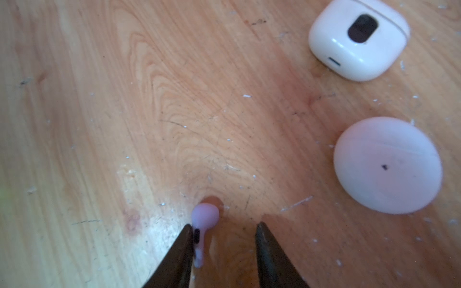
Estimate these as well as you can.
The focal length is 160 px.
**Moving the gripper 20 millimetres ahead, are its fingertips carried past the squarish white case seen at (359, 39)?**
No

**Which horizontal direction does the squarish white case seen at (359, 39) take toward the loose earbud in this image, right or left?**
Left

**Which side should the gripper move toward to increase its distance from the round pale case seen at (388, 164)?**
Left

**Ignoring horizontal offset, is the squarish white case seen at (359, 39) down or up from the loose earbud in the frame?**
Up

